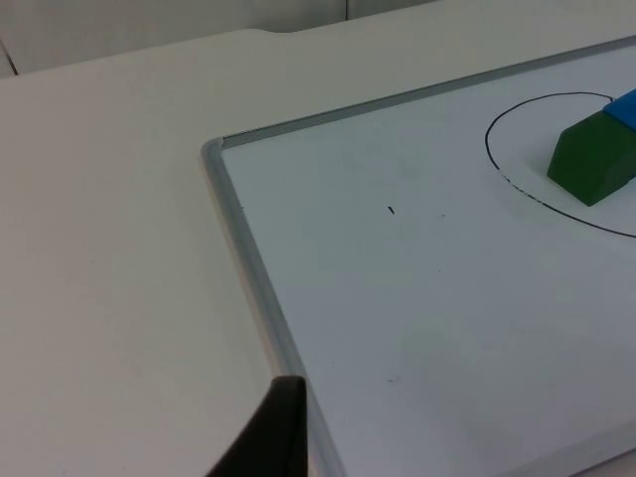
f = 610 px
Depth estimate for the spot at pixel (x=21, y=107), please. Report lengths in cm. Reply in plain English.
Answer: The spot at pixel (x=21, y=107) appears at a camera distance of 64.1 cm.
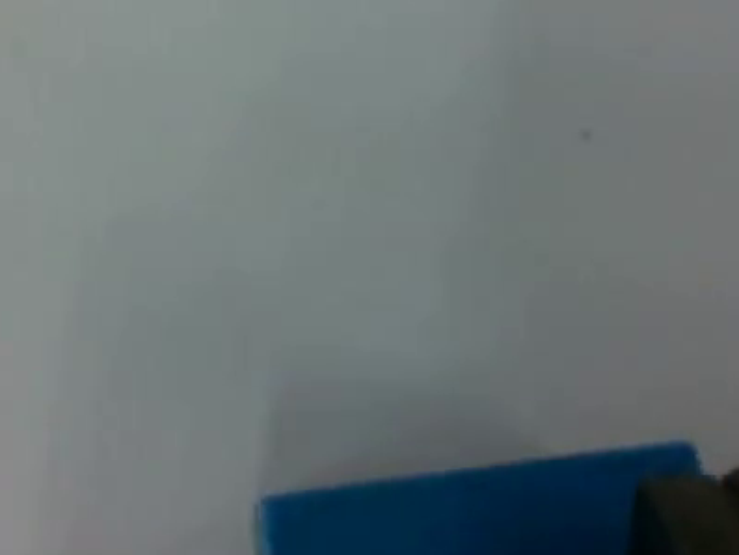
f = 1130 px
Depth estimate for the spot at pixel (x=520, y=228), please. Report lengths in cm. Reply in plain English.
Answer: The spot at pixel (x=520, y=228) appears at a camera distance of 17.8 cm.
